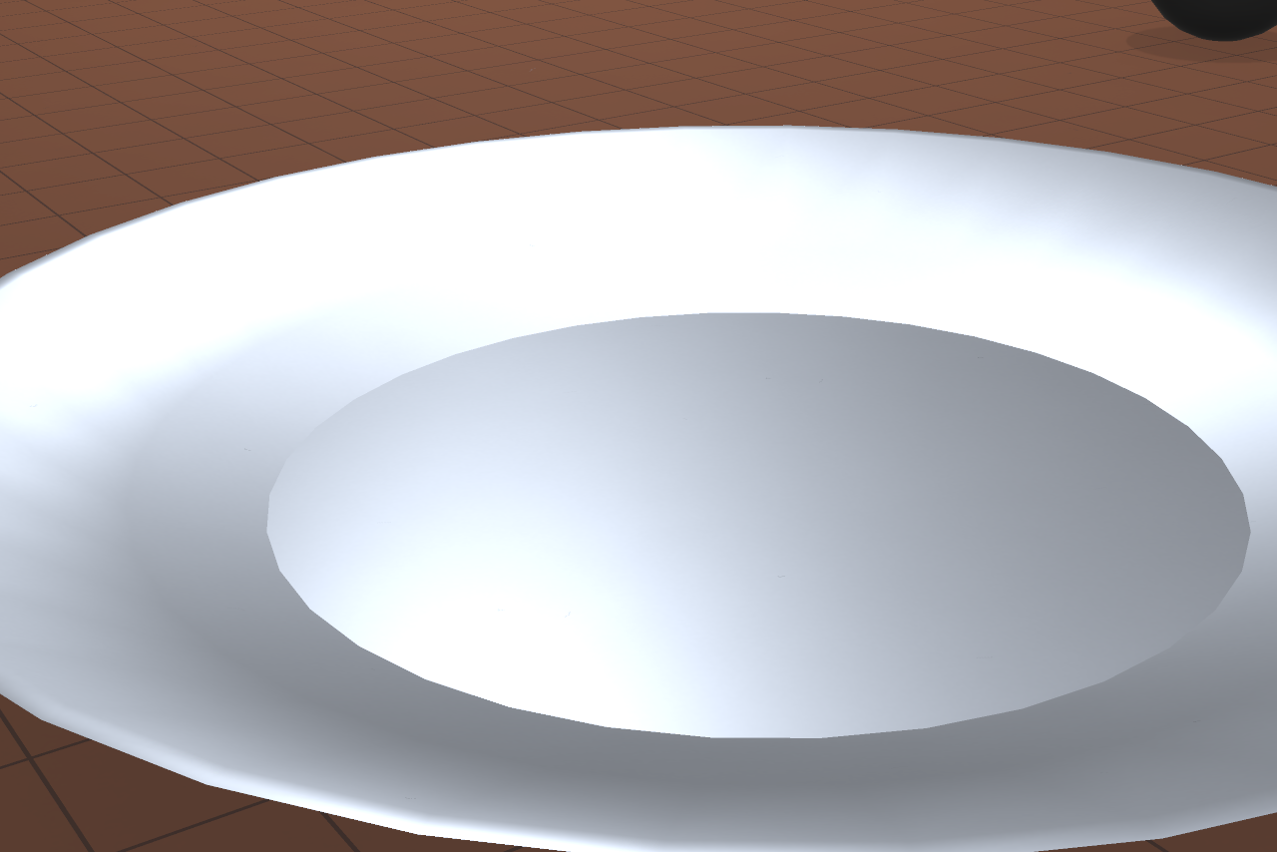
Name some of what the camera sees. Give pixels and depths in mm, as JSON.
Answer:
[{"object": "plate", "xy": [666, 492], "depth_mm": 264}]

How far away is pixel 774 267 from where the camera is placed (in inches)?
13.38

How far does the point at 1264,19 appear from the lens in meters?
0.527

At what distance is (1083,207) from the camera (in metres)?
0.336

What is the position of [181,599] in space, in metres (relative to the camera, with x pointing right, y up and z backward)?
(-0.055, -0.021, -0.226)

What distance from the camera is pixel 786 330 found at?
32.2 centimetres

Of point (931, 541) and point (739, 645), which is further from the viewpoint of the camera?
point (931, 541)

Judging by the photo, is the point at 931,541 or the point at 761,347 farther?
the point at 761,347

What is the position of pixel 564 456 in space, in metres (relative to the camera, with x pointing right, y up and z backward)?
(-0.011, -0.004, -0.276)

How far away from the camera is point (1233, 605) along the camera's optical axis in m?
0.231

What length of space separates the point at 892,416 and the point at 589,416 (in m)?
0.046

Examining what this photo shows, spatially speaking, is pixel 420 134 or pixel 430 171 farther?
pixel 420 134

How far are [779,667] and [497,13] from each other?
41.5 cm

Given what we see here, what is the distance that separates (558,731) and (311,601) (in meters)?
0.046

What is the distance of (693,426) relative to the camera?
0.935 feet

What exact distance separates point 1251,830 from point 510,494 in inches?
4.37

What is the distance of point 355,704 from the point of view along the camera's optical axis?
8.06 inches

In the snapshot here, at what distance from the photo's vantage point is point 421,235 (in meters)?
0.337
